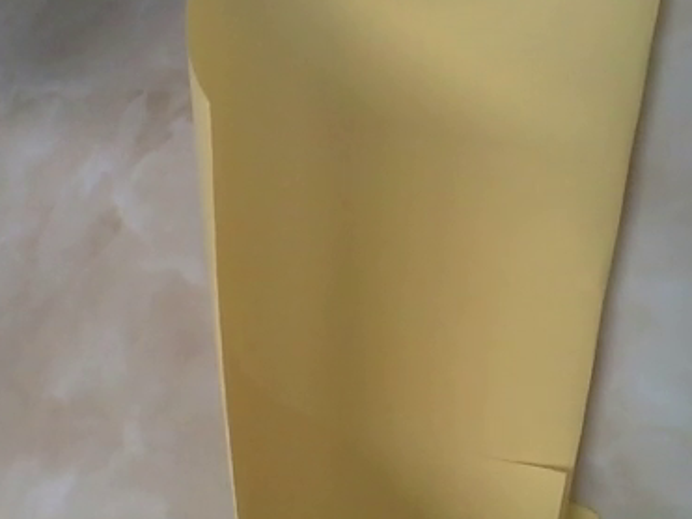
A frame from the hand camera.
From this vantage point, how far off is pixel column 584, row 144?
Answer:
12.2 centimeters.
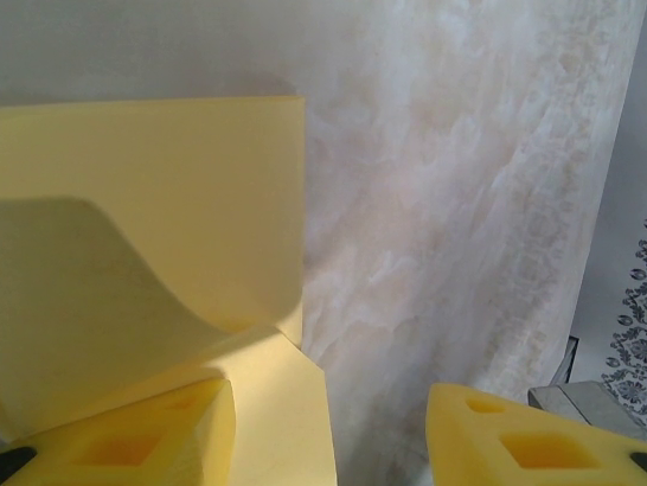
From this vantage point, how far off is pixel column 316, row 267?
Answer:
11.5 centimeters.
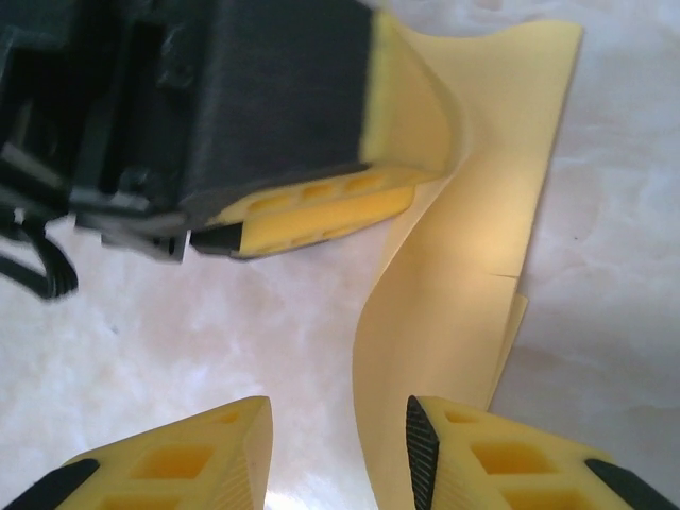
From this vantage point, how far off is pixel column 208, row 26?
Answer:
8.7 centimeters.
